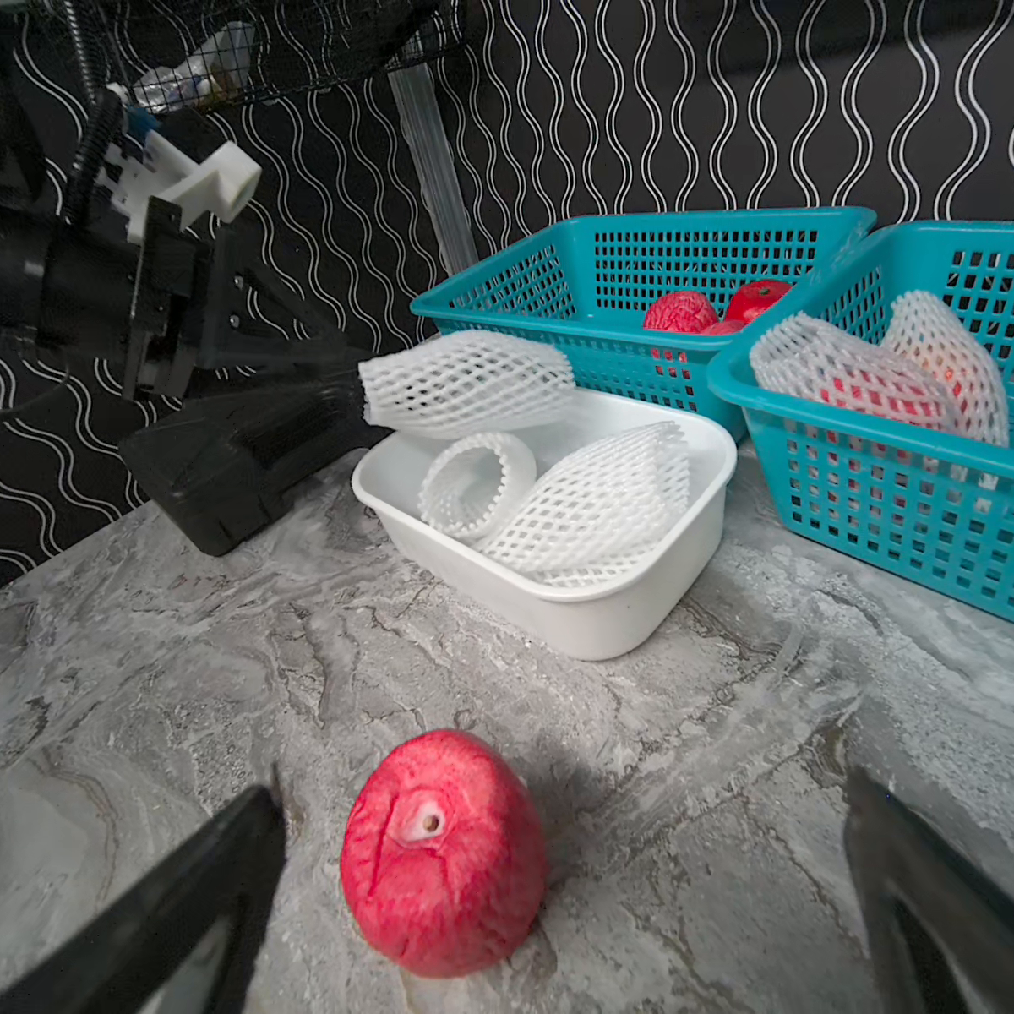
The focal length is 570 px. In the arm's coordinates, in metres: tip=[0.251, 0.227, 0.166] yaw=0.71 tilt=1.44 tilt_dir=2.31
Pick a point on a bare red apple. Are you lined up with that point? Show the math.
Bare red apple: at (439, 851)
Where the gripper would land, going straight down: below the picture
Gap right in the picture: about -0.064 m
Gap up in the picture: about 0.046 m
Picture right, in the arm's axes = (cos(yaw), sin(yaw)) = (cos(0.71), sin(0.71)) = (0.758, 0.652)
Picture up, in the arm's axes = (-sin(yaw), cos(yaw)) = (-0.652, 0.758)
Move = gap right * picture right + gap up * picture up = -0.064 * (0.758, 0.652) + 0.046 * (-0.652, 0.758) = (-0.079, -0.007) m
Goal = tip + move = (0.251, 0.227) + (-0.079, -0.007) = (0.172, 0.220) m
Length of the move = sqrt((-0.079)^2 + (-0.007)^2) = 0.079 m
Lined up (within 0.02 m)? 0.079 >= 0.02, so no
